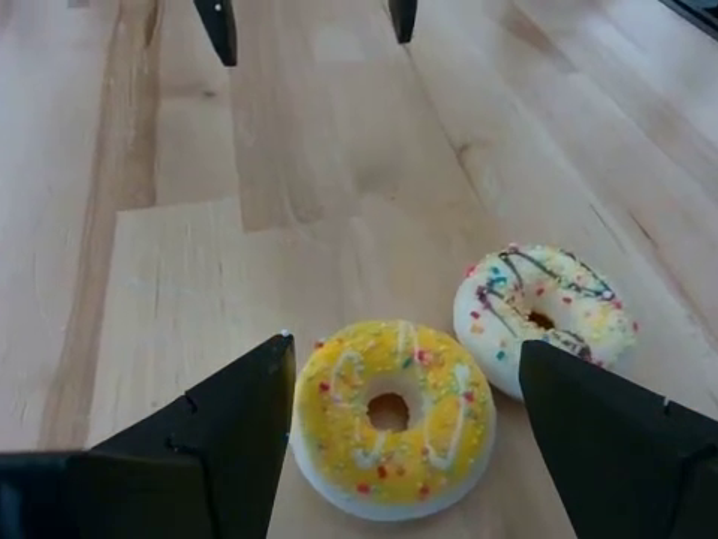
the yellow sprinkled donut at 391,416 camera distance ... 11.7 cm
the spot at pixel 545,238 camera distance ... 17.0 cm
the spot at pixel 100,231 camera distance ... 17.0 cm
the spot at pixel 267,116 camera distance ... 21.7 cm
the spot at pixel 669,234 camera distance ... 17.1 cm
